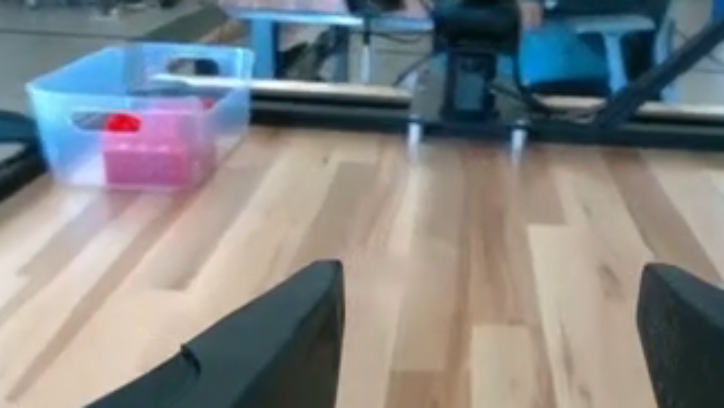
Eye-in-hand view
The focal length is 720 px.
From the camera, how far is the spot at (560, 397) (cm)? ~37.3 centimeters.
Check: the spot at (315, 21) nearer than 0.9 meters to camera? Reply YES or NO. NO.
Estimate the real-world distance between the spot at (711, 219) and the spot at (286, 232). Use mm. ~346 millimeters.
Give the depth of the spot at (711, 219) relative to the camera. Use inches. ~22.5 inches.
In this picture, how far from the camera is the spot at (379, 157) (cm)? ~69.8 centimeters.
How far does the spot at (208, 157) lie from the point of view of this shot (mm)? ~645 millimeters.
